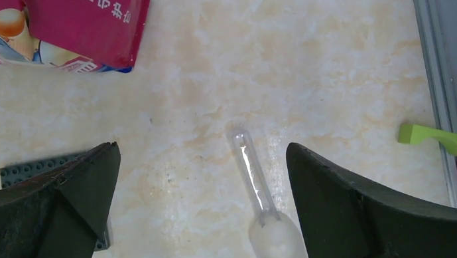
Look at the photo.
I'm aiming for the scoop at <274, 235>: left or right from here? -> right
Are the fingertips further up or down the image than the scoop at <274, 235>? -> up
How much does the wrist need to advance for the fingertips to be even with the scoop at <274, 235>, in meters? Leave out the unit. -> 0.032
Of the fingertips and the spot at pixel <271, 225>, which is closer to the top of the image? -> the fingertips
